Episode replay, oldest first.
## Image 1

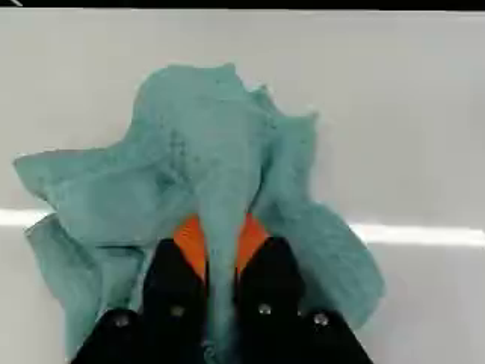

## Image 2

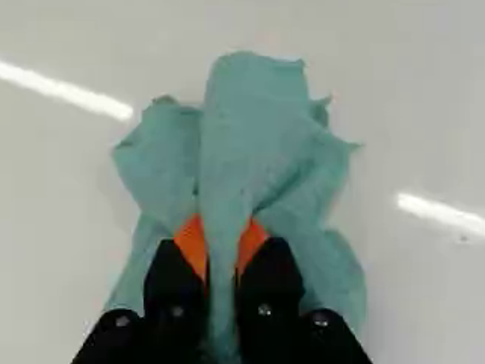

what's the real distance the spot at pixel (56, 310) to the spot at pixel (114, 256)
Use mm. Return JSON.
{"result_mm": 45}
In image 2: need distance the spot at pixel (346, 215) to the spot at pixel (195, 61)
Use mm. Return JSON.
{"result_mm": 160}
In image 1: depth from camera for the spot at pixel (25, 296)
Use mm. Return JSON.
{"result_mm": 195}
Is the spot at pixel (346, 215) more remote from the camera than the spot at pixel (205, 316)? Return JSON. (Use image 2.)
{"result": true}
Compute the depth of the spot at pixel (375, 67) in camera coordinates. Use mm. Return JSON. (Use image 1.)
{"result_mm": 295}
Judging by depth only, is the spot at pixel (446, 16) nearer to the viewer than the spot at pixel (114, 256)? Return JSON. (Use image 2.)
{"result": false}
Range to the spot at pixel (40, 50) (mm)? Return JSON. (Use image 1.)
{"result_mm": 283}
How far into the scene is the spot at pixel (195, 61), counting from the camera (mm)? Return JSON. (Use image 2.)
{"result_mm": 276}
